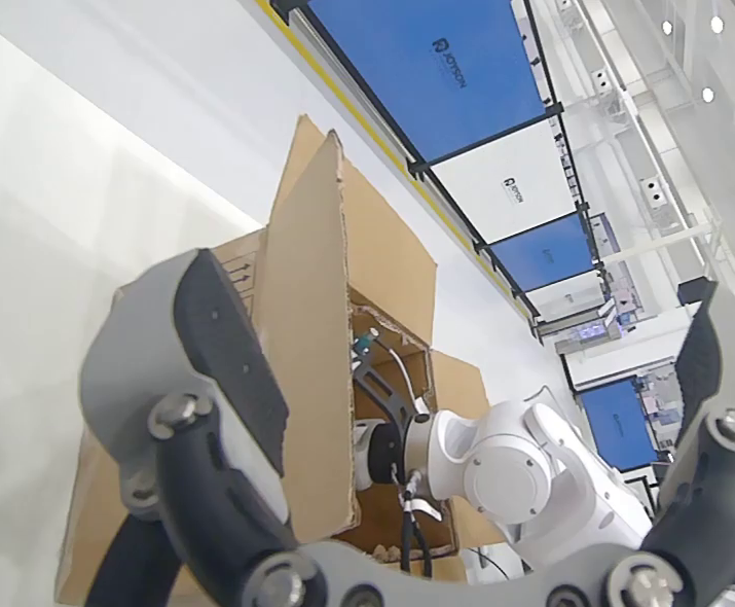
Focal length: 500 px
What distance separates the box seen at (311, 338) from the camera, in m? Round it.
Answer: I'd say 0.27 metres.
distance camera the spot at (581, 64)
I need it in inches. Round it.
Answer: Somewhere near 264 inches.
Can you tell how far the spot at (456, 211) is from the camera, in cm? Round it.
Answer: 382 centimetres, roughly.
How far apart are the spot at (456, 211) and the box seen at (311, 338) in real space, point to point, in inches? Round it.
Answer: That's roughly 146 inches.
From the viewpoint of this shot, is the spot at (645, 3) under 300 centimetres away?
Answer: no
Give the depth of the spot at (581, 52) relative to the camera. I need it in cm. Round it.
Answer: I'd estimate 672 centimetres.
